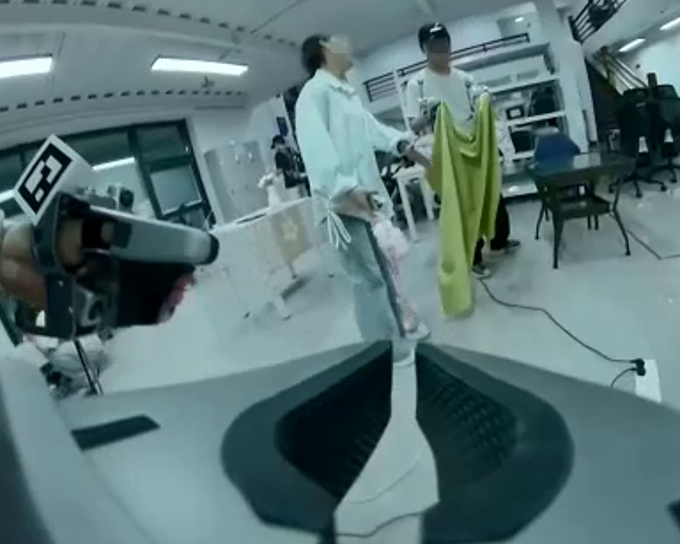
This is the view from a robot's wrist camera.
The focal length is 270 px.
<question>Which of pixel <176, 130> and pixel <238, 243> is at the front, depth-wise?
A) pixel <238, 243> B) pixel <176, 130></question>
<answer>A</answer>
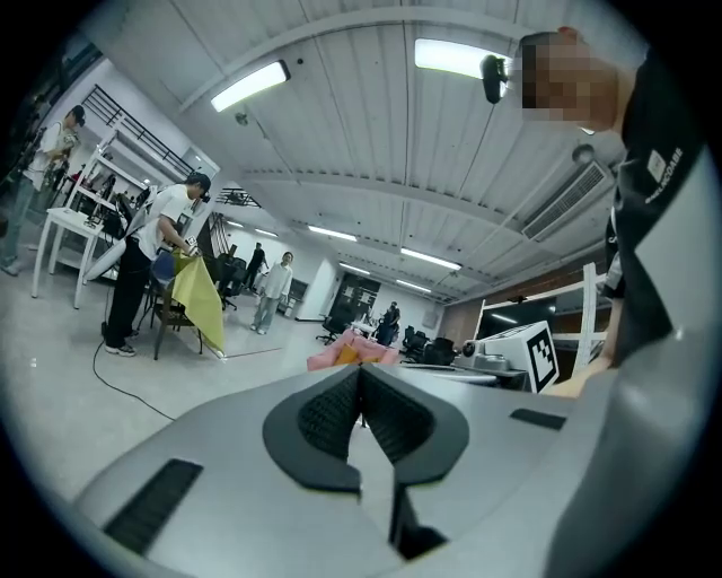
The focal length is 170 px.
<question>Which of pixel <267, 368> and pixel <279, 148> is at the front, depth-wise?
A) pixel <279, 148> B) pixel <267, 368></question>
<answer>B</answer>
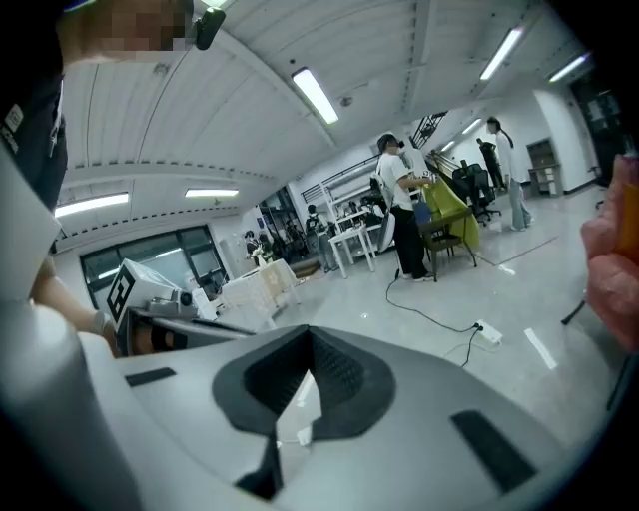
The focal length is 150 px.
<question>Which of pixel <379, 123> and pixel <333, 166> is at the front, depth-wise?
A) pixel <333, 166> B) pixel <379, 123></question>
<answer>B</answer>
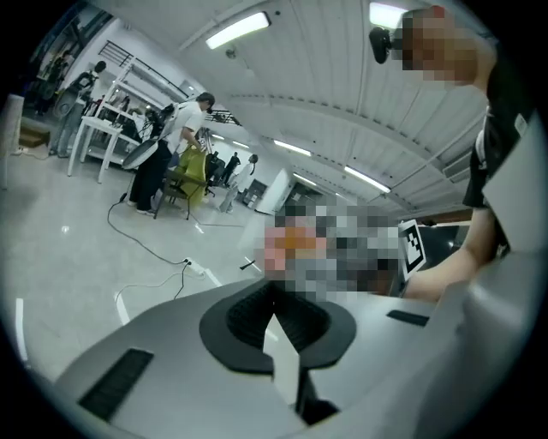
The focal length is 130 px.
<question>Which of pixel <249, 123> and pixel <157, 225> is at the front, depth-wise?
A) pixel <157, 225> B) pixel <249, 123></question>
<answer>A</answer>
